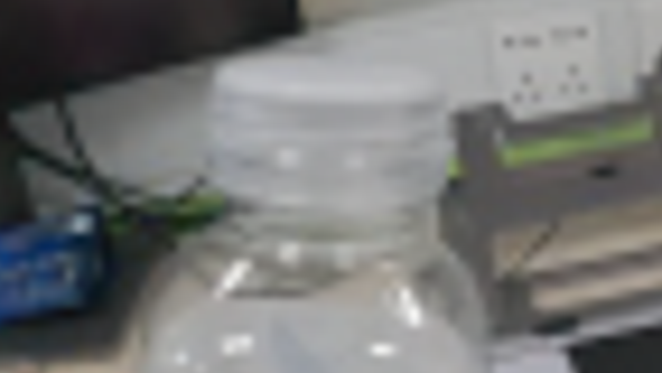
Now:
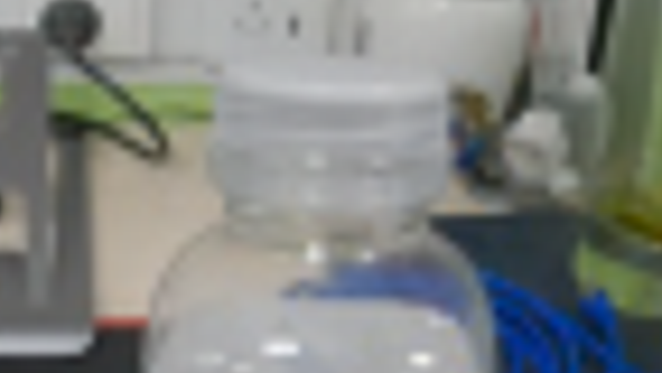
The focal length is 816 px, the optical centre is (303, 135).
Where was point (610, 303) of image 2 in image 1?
out of view
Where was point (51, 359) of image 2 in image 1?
out of view
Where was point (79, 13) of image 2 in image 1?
out of view
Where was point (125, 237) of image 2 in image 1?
out of view
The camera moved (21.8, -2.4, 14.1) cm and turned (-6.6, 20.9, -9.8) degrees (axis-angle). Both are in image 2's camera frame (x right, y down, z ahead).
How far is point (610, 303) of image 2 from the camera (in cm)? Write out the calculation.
Same point in image 1: out of view, so can't triangulate
Depth by eye ≈ 36.3 cm
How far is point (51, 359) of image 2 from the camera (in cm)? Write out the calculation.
Same point in image 1: out of view, so can't triangulate
Depth by eye ≈ 31.6 cm
